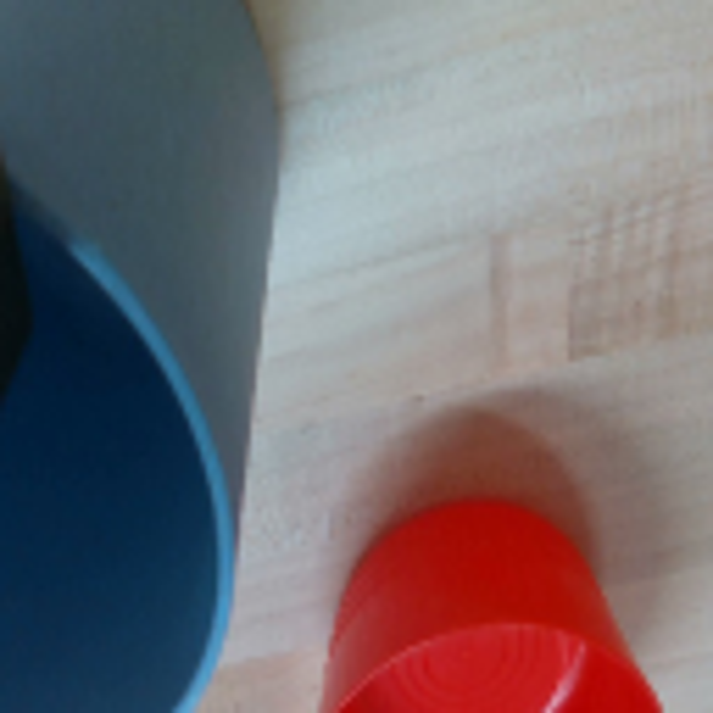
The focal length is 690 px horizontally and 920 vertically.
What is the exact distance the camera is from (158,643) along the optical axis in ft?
0.38

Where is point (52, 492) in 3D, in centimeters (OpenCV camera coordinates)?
(-6.5, 2.2, 14.7)

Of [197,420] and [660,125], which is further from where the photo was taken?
[660,125]

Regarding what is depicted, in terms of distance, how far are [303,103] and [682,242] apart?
4.28 inches

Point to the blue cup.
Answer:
[125,337]

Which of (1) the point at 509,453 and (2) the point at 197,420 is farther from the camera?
(1) the point at 509,453

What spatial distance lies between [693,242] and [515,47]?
0.222 feet

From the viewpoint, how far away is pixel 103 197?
8.2 centimetres

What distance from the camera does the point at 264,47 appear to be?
170 millimetres

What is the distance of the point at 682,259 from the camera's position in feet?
0.64

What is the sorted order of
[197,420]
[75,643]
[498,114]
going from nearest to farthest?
1. [197,420]
2. [75,643]
3. [498,114]

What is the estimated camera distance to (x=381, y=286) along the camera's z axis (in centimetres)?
19.7

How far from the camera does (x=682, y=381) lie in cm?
21.2

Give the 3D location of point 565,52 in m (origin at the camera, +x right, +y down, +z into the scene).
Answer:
(0.052, -0.056, 0.173)

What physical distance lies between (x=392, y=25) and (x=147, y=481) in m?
0.10

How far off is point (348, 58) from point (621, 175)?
77 mm

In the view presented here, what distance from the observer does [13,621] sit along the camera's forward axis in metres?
0.13

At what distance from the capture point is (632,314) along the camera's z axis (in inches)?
7.98
